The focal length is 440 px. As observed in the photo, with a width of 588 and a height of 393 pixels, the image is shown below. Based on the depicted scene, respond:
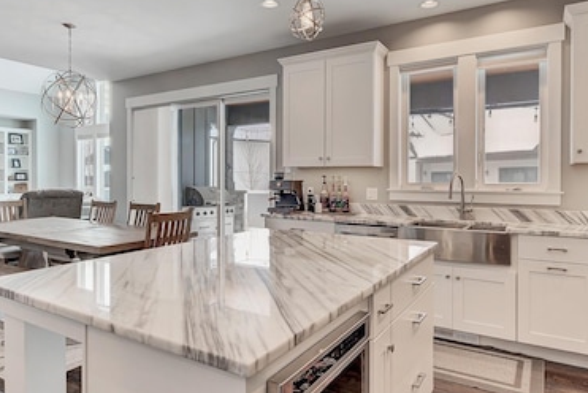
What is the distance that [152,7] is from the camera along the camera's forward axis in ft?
12.6

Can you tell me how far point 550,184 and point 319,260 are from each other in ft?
8.54

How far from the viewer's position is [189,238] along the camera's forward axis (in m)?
3.77

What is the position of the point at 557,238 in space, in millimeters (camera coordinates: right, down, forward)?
(1714, 282, 2951)

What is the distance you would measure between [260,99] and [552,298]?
11.6 ft

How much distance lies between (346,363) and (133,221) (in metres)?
4.03

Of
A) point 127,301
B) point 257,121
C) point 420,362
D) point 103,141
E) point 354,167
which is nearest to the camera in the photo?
point 127,301

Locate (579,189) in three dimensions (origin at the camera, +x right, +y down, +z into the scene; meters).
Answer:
(2.17, -0.05, 3.47)

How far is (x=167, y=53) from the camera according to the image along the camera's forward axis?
16.8 feet

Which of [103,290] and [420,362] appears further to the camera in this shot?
[420,362]

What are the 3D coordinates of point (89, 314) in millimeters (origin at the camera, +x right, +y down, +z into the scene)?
(-486, 281, 1014)

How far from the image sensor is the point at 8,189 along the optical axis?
34.6 feet

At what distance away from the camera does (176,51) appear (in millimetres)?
5069

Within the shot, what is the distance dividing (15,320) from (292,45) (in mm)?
4173

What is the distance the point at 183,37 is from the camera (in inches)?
181

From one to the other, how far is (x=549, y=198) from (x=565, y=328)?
1.07m

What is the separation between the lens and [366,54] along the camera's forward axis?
4063 mm

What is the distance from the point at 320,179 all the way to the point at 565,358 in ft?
8.52

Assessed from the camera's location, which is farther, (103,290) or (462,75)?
(462,75)

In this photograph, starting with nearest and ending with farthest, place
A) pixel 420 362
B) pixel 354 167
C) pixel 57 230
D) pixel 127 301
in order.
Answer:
1. pixel 127 301
2. pixel 420 362
3. pixel 57 230
4. pixel 354 167

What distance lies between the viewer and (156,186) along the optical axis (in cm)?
597

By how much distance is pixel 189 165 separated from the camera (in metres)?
5.83

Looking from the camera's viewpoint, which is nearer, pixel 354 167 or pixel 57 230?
pixel 57 230
